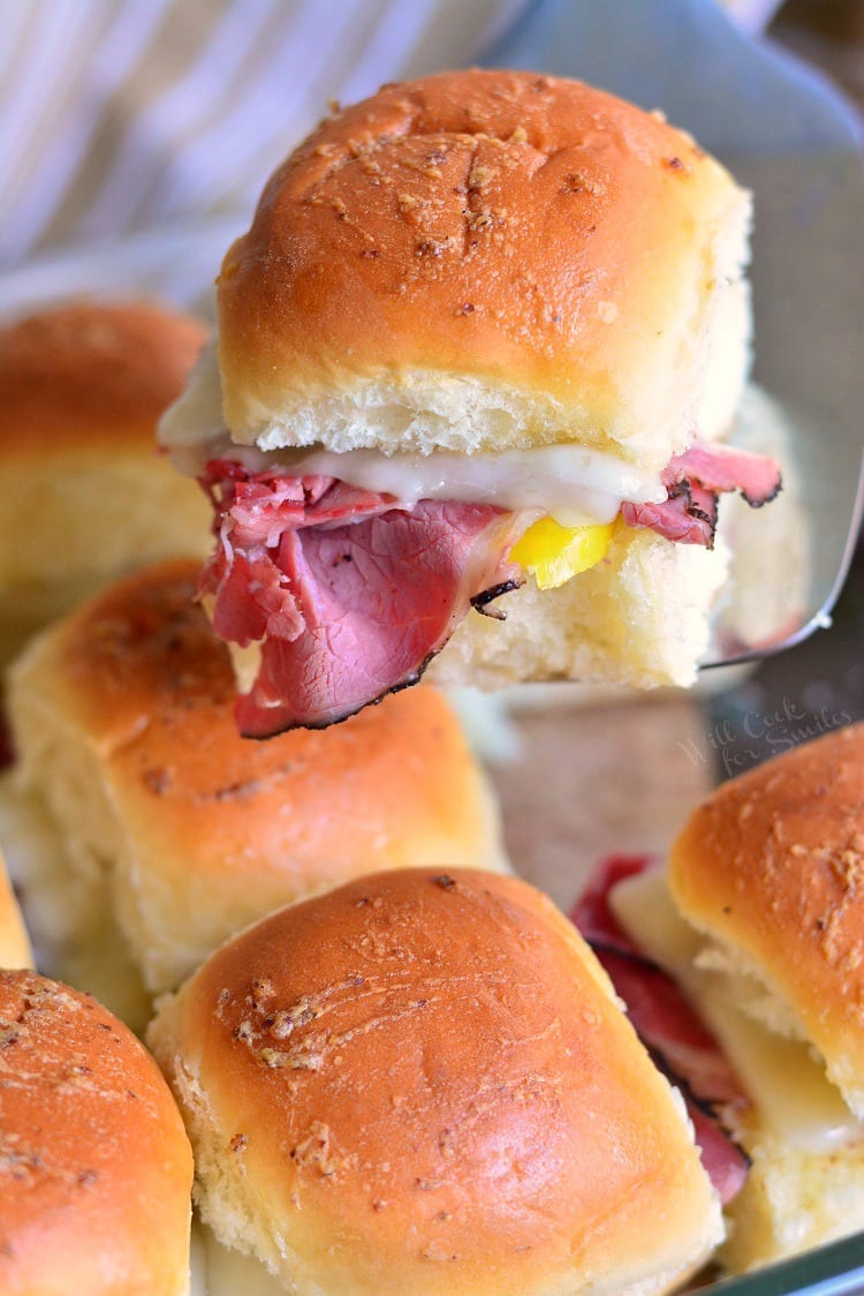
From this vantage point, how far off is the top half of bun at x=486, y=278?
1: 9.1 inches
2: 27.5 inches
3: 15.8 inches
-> 1
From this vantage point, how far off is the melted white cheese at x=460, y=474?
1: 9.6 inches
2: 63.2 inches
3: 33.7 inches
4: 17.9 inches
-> 1
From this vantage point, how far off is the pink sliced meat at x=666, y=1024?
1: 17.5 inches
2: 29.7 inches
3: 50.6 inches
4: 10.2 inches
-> 4
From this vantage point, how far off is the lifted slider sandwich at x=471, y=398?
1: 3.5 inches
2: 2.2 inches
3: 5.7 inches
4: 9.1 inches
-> 4
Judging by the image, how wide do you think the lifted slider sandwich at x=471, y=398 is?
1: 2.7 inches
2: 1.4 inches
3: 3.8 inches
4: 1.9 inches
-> 1
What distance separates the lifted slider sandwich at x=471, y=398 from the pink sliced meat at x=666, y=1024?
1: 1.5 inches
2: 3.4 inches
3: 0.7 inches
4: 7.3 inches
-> 2
